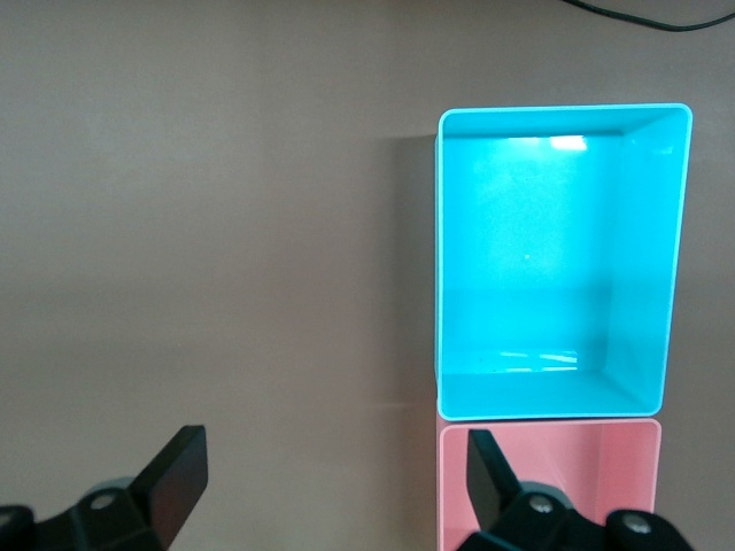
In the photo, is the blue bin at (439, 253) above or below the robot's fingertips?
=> above
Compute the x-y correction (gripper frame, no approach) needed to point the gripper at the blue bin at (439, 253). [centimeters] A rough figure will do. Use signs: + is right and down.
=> [8, -5]
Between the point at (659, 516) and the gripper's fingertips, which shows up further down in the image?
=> the point at (659, 516)
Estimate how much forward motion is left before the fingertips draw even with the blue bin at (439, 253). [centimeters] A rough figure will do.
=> 30
